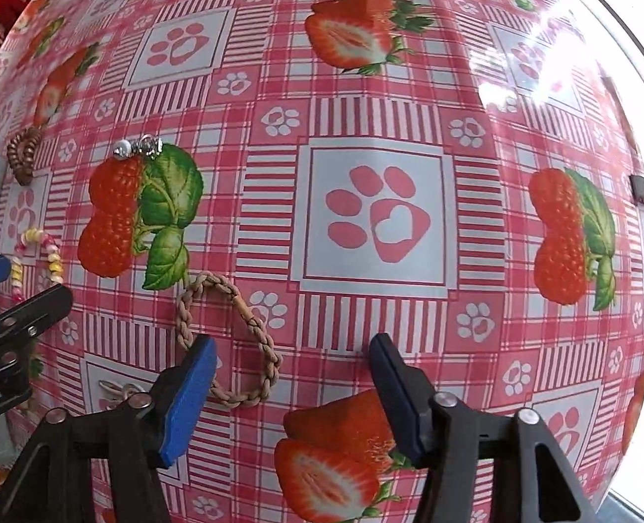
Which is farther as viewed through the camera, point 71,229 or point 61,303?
point 71,229

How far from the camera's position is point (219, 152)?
14.2 centimetres

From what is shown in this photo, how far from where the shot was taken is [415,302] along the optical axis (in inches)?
5.11

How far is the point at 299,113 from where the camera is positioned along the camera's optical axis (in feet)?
0.467

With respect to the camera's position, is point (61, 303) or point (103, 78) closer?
point (61, 303)

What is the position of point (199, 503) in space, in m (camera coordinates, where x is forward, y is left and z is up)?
(0.124, 0.066, -0.140)

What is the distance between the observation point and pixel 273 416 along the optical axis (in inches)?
5.04

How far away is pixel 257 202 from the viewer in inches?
5.45

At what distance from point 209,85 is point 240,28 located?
53mm

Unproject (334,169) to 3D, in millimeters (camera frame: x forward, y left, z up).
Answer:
(138, -6, 43)

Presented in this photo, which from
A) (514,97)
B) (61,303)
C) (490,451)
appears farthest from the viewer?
(514,97)

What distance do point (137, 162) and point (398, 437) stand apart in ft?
0.593

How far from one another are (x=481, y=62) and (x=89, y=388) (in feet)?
1.029

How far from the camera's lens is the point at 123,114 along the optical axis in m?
0.149

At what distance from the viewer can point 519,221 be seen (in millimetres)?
131

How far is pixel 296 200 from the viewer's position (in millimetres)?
137

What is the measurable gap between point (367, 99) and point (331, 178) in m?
0.049
